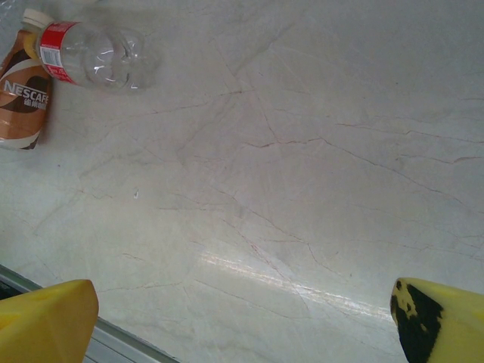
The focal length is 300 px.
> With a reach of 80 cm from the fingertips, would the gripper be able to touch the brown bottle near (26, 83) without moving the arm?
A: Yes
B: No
A: Yes
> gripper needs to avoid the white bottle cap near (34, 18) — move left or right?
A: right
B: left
A: right
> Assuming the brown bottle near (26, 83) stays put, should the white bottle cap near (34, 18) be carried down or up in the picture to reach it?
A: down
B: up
A: down
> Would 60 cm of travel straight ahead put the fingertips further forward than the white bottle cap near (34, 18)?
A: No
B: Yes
B: Yes
